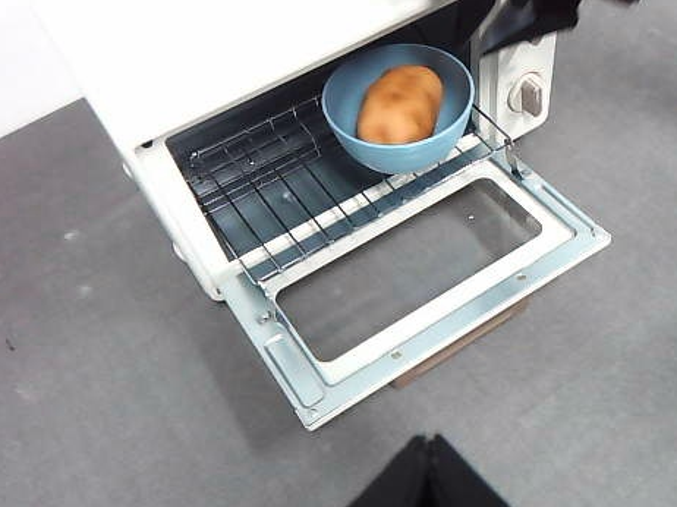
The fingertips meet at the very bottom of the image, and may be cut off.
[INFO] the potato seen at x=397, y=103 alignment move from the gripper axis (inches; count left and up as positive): +1.0, +2.0
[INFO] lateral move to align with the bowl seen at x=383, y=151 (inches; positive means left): +1.4
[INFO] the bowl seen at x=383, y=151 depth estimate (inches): 20.0
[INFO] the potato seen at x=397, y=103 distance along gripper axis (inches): 17.4
